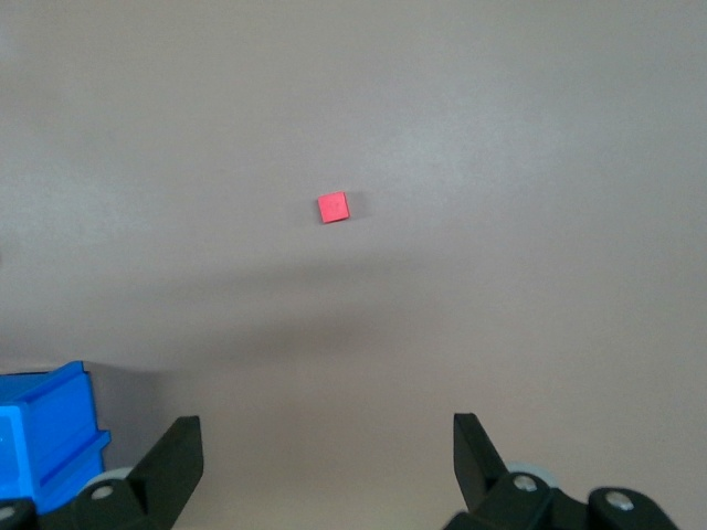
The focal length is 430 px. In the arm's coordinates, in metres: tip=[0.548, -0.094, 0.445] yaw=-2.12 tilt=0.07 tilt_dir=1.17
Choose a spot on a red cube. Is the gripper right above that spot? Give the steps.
Red cube: at (333, 203)
Spot straight below the gripper: (368, 269)
Offset right in the image ≈ -0.046 m
Offset up in the image ≈ 0.092 m
Image right, in the arm's axes = (cos(yaw), sin(yaw)) = (cos(-2.12), sin(-2.12)) = (-0.522, -0.853)
Image up, in the arm's axes = (-sin(yaw), cos(yaw)) = (0.853, -0.522)
Move = offset right × image right + offset up × image up = -0.046 × (-0.522, -0.853) + 0.092 × (0.853, -0.522) = (0.102, -0.009) m
Goal = tip + move = (0.548, -0.094) + (0.102, -0.009) = (0.650, -0.103) m
Distance to move = √(0.102² + (-0.009)²) = 0.102 m
Lined up (within 0.02 m)? 0.102 ≥ 0.02, so no
